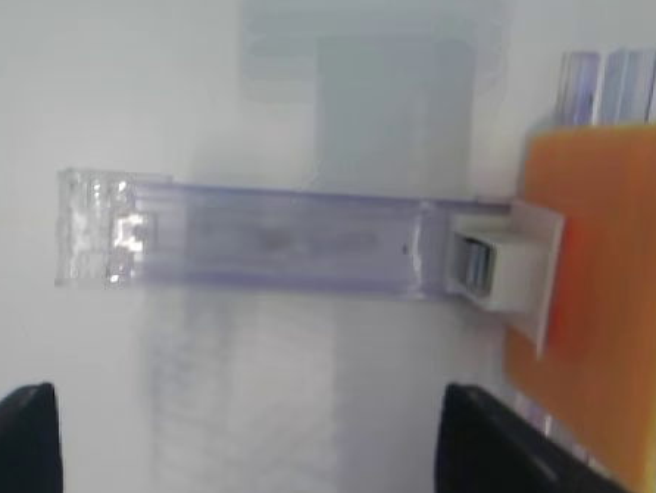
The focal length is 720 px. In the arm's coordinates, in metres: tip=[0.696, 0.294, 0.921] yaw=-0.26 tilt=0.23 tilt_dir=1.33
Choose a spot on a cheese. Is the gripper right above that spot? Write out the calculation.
Cheese: at (611, 278)
Where the gripper would land: (245, 268)
Gap right in the picture ≈ 0.088 m
Gap up in the picture ≈ 0.011 m
Picture right, in the arm's axes = (cos(yaw), sin(yaw)) = (cos(-0.26), sin(-0.26)) = (0.966, -0.257)
Picture up, in the arm's axes = (-sin(yaw), cos(yaw)) = (0.257, 0.966)
Move = gap right * picture right + gap up * picture up = 0.088 * (0.966, -0.257) + 0.011 * (0.257, 0.966) = (0.088, -0.012) m
Target = tip + move = (0.696, 0.294) + (0.088, -0.012) = (0.784, 0.282) m
Distance to move = sqrt(0.088^2 + (-0.012)^2) = 0.089 m
Lined up (within 0.02 m)? 0.089 >= 0.02, so no
